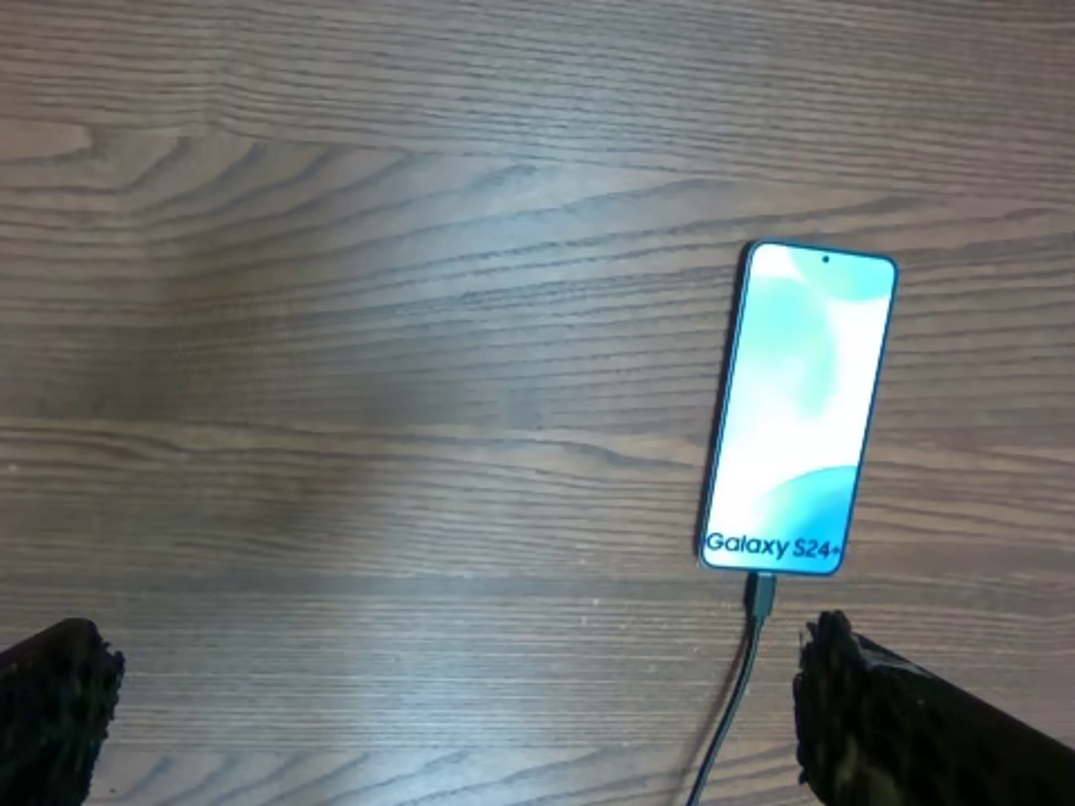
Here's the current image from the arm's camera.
Q1. How wide must the gripper open to fit around the phone, in centimetres? Just the number.
A1. 7.4

Q2. How long is it, the phone, in centimetres? Just the number.
A2. 15.4

